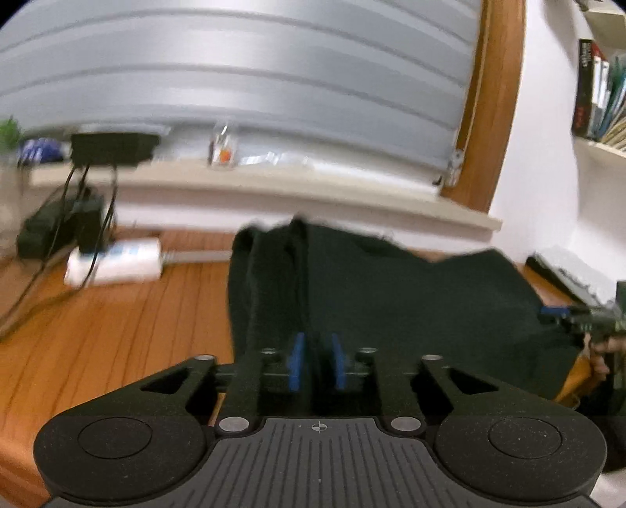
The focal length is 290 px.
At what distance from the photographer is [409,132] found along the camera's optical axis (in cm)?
55.5

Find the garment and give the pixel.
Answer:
[411, 297]

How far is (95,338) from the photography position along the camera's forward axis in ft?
0.67

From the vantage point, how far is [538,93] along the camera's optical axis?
1.705 feet

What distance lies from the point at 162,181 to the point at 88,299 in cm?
20.7

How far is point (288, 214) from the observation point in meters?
0.51

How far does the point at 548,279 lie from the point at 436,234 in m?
0.43

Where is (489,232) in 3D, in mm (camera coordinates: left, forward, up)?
(-433, 665, 82)

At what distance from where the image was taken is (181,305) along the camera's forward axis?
0.930 ft

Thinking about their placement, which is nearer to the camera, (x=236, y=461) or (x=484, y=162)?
(x=236, y=461)

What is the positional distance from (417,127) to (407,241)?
250 millimetres

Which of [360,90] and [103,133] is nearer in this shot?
[103,133]

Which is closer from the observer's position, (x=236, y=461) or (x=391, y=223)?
(x=236, y=461)

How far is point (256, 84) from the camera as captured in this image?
0.43 metres

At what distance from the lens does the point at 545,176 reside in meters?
0.65

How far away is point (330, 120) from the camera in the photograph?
1.645 feet

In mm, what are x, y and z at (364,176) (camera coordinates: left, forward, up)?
(-90, 598, 188)

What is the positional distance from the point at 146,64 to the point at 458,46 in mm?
658
